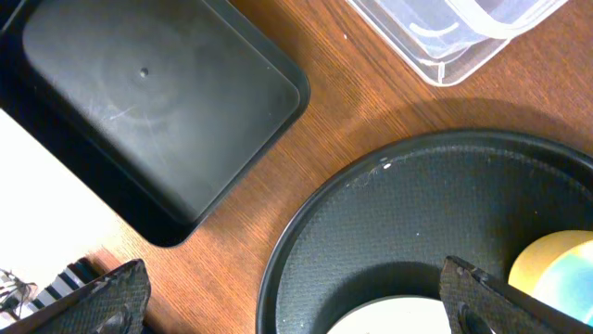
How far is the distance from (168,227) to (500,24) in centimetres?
28.8

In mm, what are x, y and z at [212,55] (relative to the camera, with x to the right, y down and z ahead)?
(-76, -100, 267)

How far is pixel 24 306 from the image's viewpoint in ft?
0.975

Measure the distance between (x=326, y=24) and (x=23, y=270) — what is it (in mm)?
385

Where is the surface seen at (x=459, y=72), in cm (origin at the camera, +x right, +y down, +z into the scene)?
(13.7, -8.1, 25.3)

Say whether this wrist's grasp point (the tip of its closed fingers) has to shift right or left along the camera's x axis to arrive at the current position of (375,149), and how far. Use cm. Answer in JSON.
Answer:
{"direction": "right", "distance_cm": 6.9}

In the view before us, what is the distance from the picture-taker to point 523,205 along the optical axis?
26.3 cm

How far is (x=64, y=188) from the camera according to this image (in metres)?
0.293

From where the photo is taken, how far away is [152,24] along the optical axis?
0.878 ft

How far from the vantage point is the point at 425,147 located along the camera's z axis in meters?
0.260

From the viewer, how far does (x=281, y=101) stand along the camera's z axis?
0.267 m

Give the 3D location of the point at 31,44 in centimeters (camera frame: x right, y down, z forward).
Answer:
(-24.8, -11.5, 27.7)

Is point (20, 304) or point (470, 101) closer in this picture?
point (470, 101)

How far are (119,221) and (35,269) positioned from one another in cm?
10.7

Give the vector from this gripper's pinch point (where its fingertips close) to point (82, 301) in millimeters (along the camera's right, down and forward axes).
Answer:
(-48, -4, -28)

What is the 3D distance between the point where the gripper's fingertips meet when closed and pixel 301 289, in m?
0.208

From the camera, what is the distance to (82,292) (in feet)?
0.232

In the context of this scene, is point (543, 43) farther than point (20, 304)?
No

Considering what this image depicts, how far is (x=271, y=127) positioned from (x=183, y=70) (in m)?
0.094

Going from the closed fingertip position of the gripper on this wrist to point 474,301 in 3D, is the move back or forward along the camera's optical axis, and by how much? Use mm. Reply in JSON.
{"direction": "back", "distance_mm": 18}

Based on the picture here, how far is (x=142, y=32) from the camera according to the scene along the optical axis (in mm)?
269

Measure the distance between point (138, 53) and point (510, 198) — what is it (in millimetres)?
357

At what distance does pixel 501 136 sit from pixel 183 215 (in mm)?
290

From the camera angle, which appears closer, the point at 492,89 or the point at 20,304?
the point at 492,89

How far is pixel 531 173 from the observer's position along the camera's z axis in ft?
0.851
